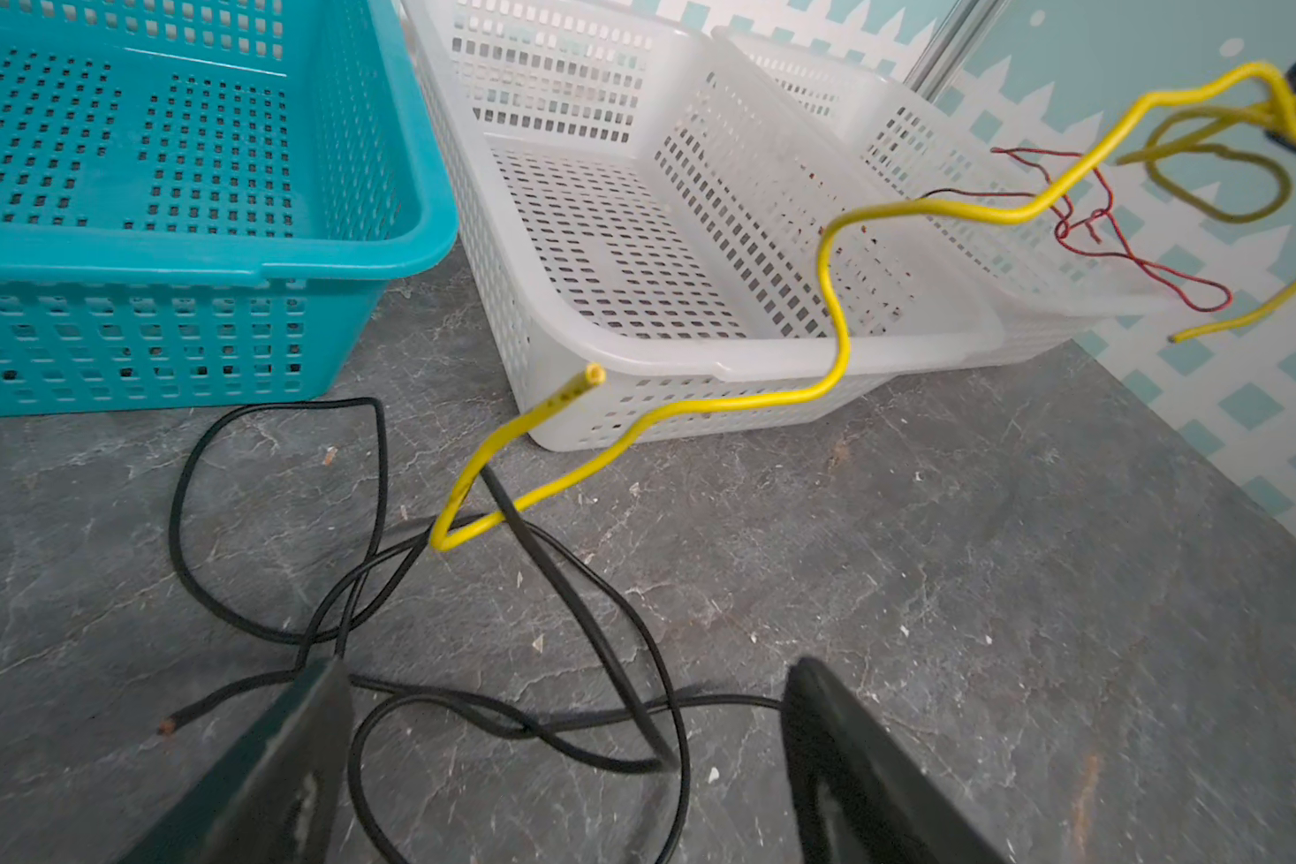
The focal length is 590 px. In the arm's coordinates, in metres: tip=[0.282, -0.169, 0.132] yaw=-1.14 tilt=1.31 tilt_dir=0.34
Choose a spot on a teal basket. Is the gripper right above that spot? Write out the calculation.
Teal basket: at (77, 173)
Going straight down, the gripper lands at: (424, 861)
Error right in the image ~ -0.220 m
Error up in the image ~ 0.251 m
Image right, in the arm's axes = (cos(yaw), sin(yaw)) = (cos(-1.14), sin(-1.14)) = (0.418, -0.909)
Image up, in the arm's axes = (-sin(yaw), cos(yaw)) = (0.909, 0.418)
Move = error right * image right + error up * image up = -0.220 * (0.418, -0.909) + 0.251 * (0.909, 0.418) = (0.136, 0.305) m
New position = tip + move = (0.282, -0.169) + (0.136, 0.305) = (0.418, 0.136) m
Length of the move = sqrt(0.136**2 + 0.305**2) = 0.334 m
Lined up (within 0.02 m)? 0.334 >= 0.02, so no
